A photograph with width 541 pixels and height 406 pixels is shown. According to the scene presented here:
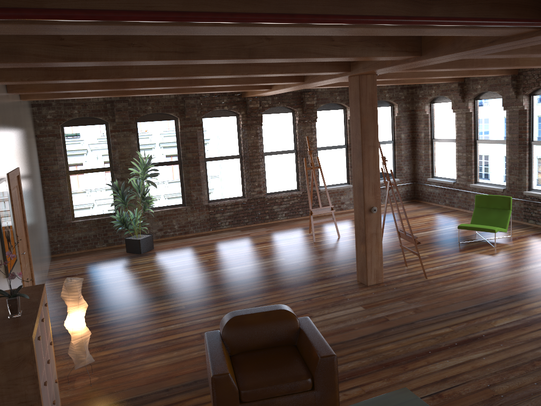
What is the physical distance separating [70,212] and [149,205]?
1729mm

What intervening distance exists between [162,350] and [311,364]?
2.13 m

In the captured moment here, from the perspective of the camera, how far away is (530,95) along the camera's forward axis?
379 inches

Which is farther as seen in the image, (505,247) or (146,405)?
(505,247)

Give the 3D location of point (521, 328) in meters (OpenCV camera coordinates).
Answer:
(2.87, 1.68, 5.35)

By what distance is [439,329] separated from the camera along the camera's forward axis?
215 inches

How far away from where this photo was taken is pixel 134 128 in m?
10.1

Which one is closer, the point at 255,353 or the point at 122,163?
the point at 255,353

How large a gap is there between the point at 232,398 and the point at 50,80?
3783 mm

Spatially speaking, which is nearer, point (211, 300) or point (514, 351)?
point (514, 351)

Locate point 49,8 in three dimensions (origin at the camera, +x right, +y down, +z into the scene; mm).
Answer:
(-891, -695, 1886)

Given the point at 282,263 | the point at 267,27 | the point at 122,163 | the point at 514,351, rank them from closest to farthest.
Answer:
the point at 267,27 → the point at 514,351 → the point at 282,263 → the point at 122,163

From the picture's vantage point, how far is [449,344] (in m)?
5.09

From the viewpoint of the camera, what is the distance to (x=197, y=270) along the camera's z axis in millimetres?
8208

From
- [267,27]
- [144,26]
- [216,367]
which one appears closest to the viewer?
[144,26]

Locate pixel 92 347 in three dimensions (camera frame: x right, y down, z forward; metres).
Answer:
(-2.13, 1.98, 5.59)

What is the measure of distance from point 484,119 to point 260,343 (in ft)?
28.5

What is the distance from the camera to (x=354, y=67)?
21.0ft

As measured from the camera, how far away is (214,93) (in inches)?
420

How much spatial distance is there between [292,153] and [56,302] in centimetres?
651

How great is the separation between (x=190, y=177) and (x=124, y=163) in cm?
150

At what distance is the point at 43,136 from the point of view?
372 inches

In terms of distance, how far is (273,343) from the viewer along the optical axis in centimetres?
441
